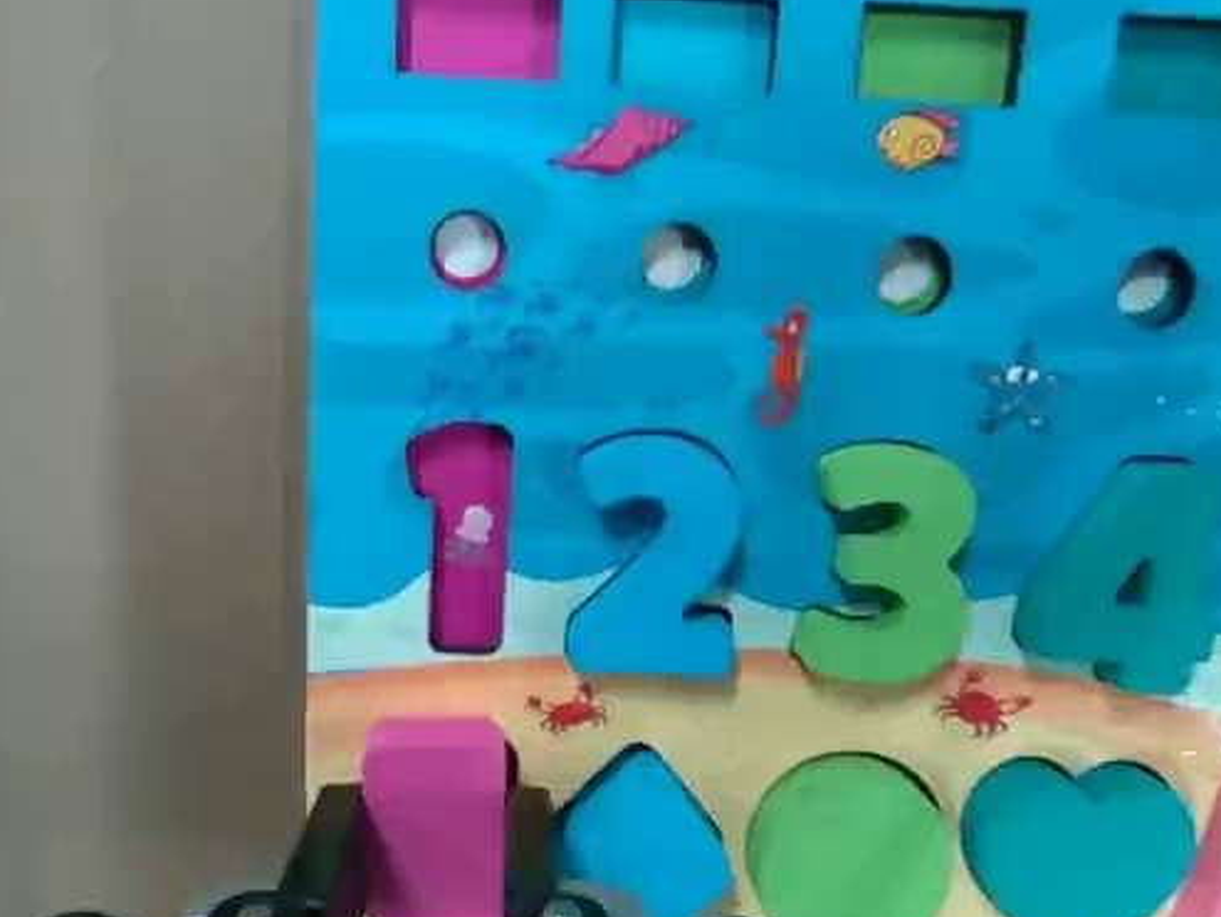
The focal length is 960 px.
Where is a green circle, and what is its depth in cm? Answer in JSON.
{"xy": [849, 836], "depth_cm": 17.1}
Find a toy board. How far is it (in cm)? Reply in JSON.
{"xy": [794, 367], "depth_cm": 16.3}
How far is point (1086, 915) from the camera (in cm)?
17.4
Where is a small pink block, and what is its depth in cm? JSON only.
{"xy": [431, 772], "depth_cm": 14.9}
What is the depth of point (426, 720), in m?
0.158
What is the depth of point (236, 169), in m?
0.161
